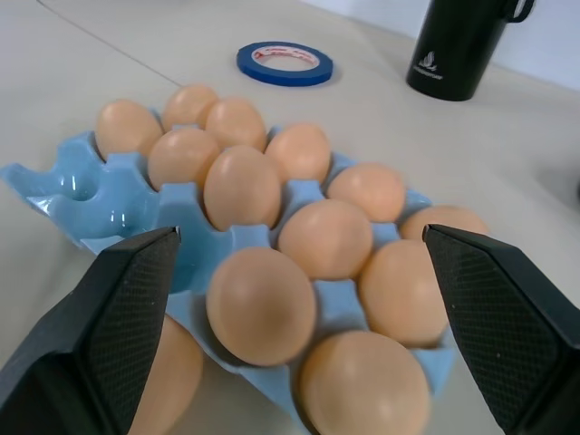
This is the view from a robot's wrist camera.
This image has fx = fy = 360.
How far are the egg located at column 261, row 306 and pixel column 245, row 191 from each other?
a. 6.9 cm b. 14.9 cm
a
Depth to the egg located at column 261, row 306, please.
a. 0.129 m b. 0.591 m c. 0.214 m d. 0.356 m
a
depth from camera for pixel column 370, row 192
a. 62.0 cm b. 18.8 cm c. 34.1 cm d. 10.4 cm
b
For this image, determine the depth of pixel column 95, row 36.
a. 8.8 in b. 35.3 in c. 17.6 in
c
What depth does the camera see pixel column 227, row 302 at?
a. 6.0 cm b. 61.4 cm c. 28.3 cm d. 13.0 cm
d
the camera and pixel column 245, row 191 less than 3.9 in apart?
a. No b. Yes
a
